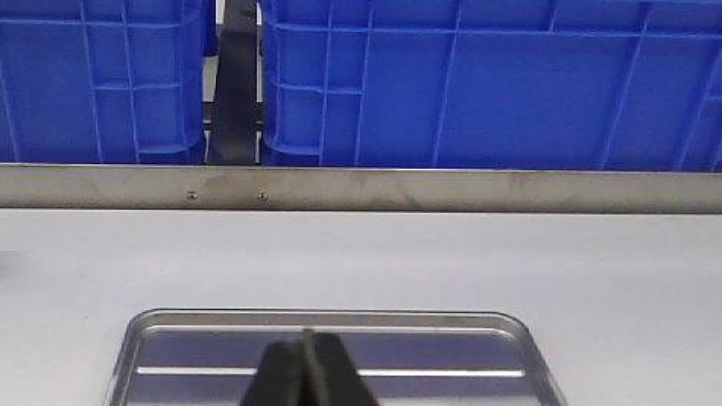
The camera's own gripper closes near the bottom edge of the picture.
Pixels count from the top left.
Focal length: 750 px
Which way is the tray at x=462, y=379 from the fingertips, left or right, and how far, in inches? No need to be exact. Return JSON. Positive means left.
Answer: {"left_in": -4}
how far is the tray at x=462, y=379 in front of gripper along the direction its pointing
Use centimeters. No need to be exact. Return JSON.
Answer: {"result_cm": 25}
